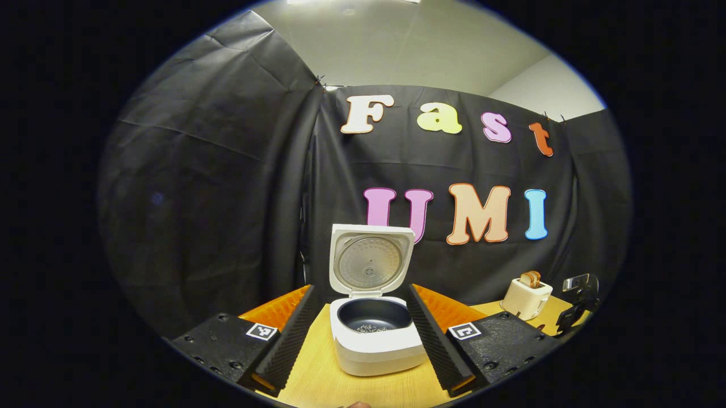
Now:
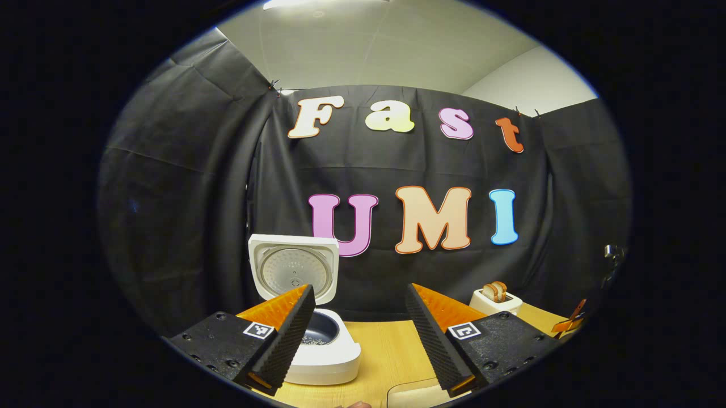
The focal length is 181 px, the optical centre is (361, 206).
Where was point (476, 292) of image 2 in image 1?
[514, 281]
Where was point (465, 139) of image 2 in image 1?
[505, 142]
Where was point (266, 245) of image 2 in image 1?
[349, 234]
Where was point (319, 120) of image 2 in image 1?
[371, 117]
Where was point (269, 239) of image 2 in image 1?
[351, 229]
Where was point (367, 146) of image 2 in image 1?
[420, 144]
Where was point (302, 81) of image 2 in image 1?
[346, 78]
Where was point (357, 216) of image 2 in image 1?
[412, 210]
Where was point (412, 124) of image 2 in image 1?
[459, 127]
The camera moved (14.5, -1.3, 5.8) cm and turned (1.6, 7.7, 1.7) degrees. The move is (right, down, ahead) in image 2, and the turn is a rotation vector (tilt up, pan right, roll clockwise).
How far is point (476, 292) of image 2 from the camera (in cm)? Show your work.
Match in image 1: (514, 281)
Lens distortion: too large to triangulate
Estimated depth ≈ 51.5 cm
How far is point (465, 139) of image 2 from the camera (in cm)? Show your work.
Match in image 1: (505, 142)
Lens distortion: too large to triangulate
Estimated depth ≈ 78.4 cm
